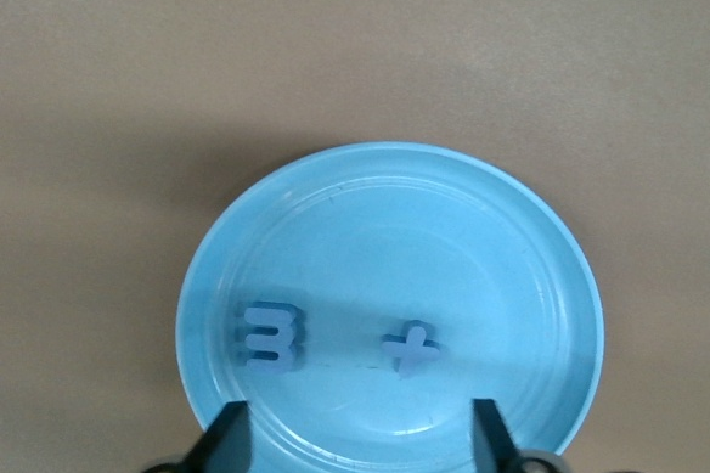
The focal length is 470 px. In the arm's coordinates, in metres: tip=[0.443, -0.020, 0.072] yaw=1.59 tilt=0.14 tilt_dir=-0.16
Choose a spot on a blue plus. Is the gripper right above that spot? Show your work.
Blue plus: pixel (411, 348)
Where the gripper would land: (371, 330)
Offset right in the picture ~ 0.019 m
Offset up in the picture ~ -0.008 m
Picture right, in the arm's axes = (cos(yaw), sin(yaw)) = (cos(1.59), sin(1.59)) = (-0.019, 1.000)
Picture up, in the arm's axes = (-sin(yaw), cos(yaw)) = (-1.000, -0.019)
Move = offset right * picture right + offset up * picture up = 0.019 * (-0.019, 1.000) + (-0.008) * (-1.000, -0.019) = (0.008, 0.019) m
Target = tip + move = (0.443, -0.020) + (0.008, 0.019) = (0.451, -0.001) m
Length of the move = sqrt(0.008**2 + 0.019**2) = 0.021 m
Lined up (within 0.02 m)? 0.021 >= 0.02, so no
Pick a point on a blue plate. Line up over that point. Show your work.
Blue plate: pixel (384, 286)
Where the gripper would land: (371, 330)
Offset right in the picture ~ 0.006 m
Offset up in the picture ~ 0.023 m
Picture right, in the arm's axes = (cos(yaw), sin(yaw)) = (cos(1.59), sin(1.59)) = (-0.019, 1.000)
Picture up, in the arm's axes = (-sin(yaw), cos(yaw)) = (-1.000, -0.019)
Move = offset right * picture right + offset up * picture up = 0.006 * (-0.019, 1.000) + 0.023 * (-1.000, -0.019) = (-0.023, 0.006) m
Target = tip + move = (0.443, -0.020) + (-0.023, 0.006) = (0.420, -0.014) m
Length of the move = sqrt((-0.023)**2 + 0.006**2) = 0.024 m
Lined up to begin with (within 0.02 m)? 0.024 >= 0.02, so no
